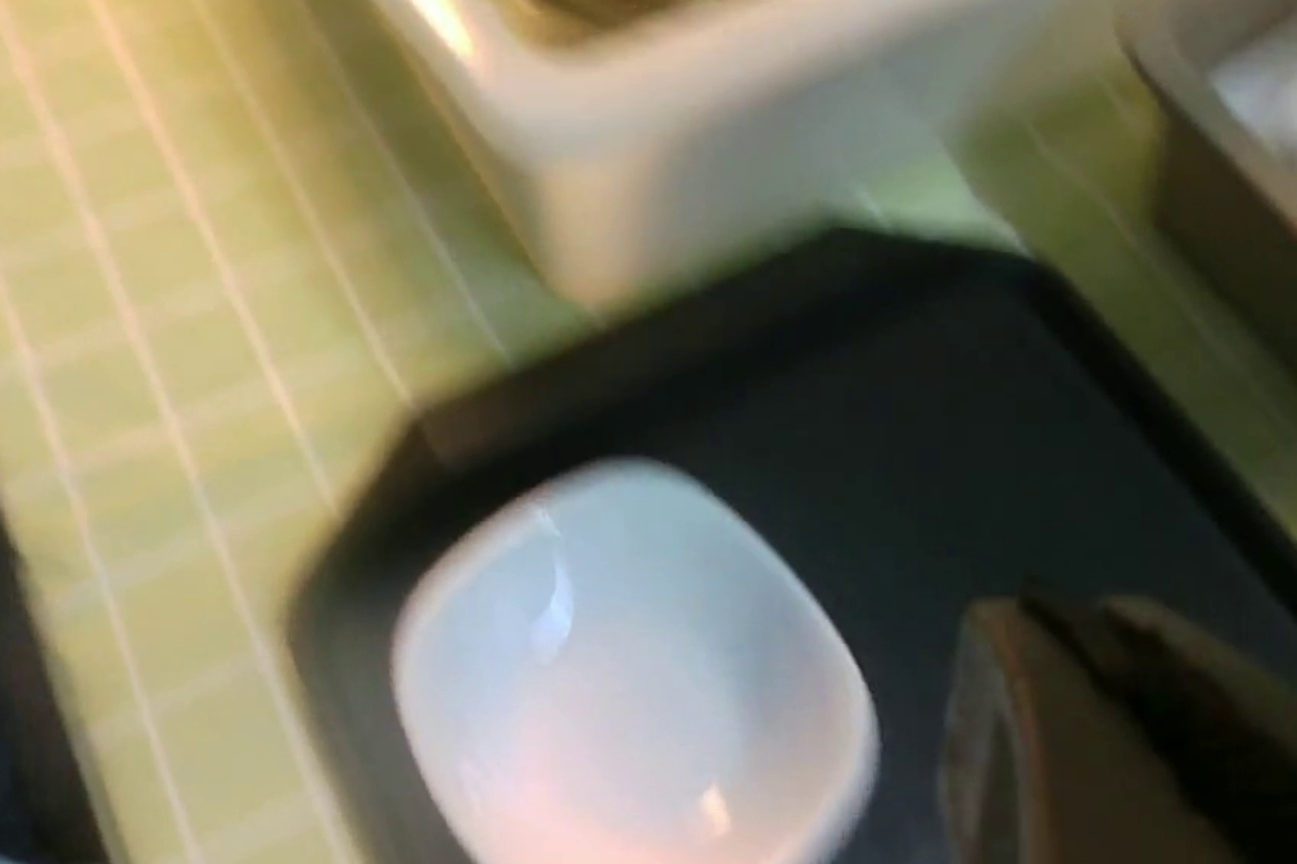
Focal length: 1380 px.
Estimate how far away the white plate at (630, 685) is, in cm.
40.9
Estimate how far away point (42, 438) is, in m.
0.468
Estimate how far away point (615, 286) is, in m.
0.471
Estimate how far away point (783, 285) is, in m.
0.465
